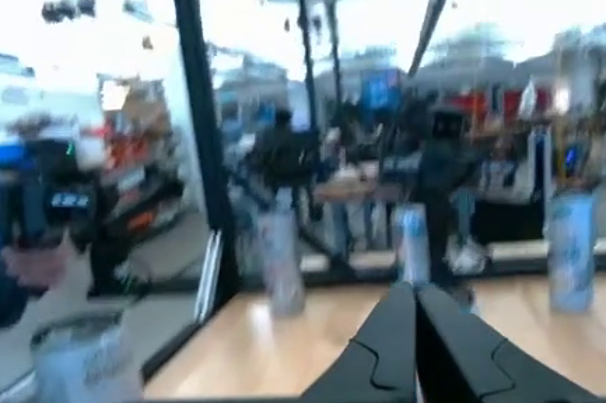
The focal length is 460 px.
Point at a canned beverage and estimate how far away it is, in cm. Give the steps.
Position in the image: (282, 273)
Endpoints: (273, 212), (288, 313)
Size in the image = √((288 − 273)² + (313 − 212)²) = 102 px
Real size ≈ 15.4 cm
Distance from the camera = focal length × real size / size in the image = 460 × 15.4 / 102 = 69.5 cm
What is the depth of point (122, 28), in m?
3.313
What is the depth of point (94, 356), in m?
0.284
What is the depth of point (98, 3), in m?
3.168
